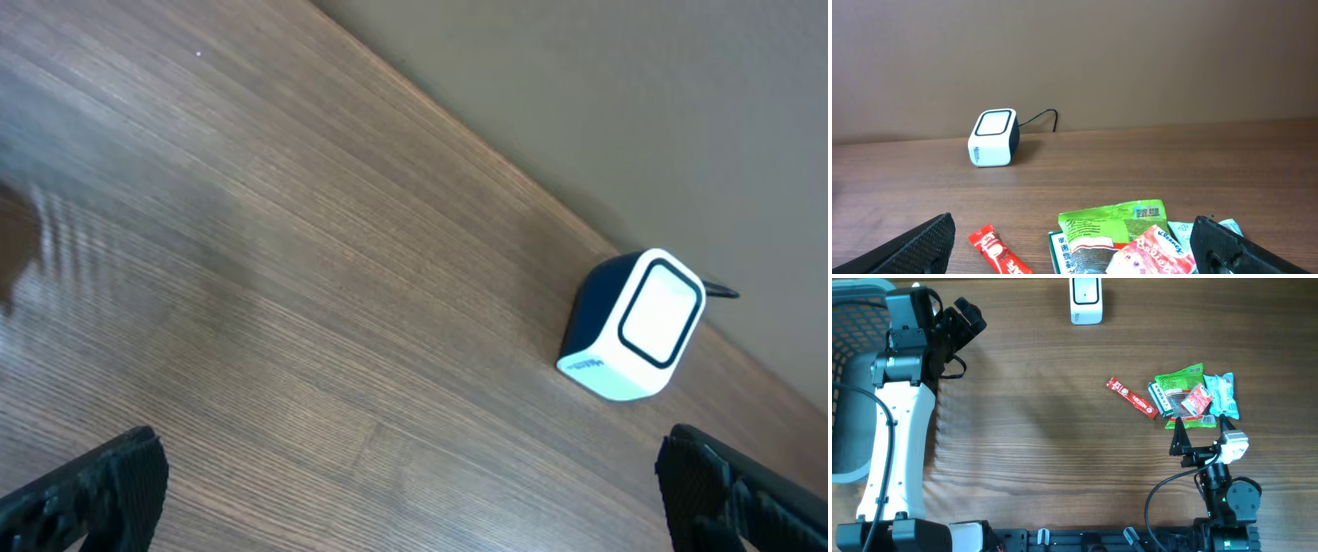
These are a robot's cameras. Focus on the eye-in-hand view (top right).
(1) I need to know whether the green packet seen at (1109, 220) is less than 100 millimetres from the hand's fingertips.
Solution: Nope.
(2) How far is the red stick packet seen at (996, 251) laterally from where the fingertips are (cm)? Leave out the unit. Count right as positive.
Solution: -9.4
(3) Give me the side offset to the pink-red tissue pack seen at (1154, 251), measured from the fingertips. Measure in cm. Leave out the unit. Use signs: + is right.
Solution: 7.9
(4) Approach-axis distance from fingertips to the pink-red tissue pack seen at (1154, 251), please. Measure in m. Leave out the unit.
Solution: 0.098
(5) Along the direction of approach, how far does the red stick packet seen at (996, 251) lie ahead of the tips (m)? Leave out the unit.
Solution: 0.142
